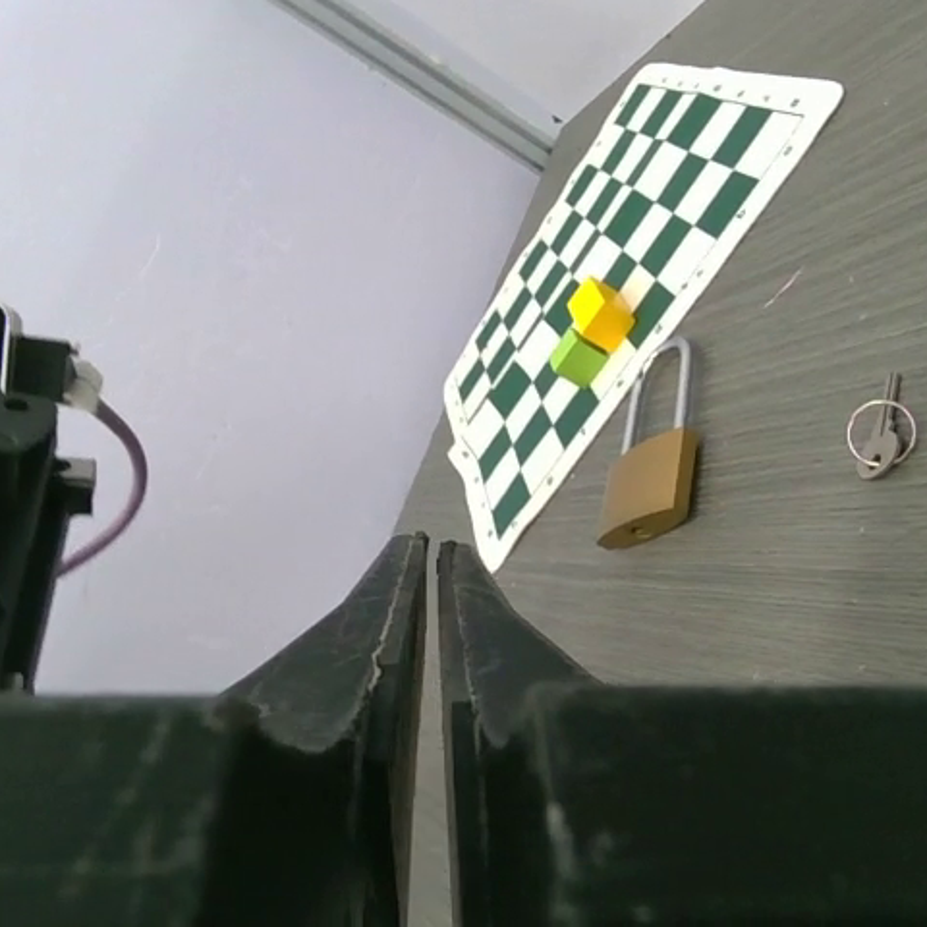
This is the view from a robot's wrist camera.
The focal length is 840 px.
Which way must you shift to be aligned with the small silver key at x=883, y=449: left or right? right
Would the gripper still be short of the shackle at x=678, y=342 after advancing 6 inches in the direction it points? yep
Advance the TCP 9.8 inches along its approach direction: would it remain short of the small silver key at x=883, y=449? nope
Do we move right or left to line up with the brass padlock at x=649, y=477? right
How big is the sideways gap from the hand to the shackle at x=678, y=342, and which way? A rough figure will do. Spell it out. right by five inches
